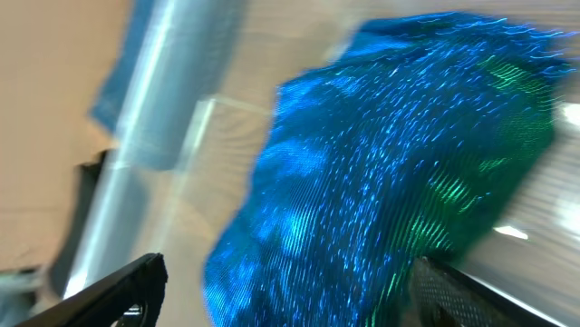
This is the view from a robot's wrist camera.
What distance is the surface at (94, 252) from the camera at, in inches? 16.1 in
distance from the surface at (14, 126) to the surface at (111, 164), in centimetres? 32.4 cm
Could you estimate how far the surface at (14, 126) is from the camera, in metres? 0.586 m
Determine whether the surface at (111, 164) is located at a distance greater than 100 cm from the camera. No
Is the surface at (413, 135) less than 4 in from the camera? No
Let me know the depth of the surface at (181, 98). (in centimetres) 31.5 cm
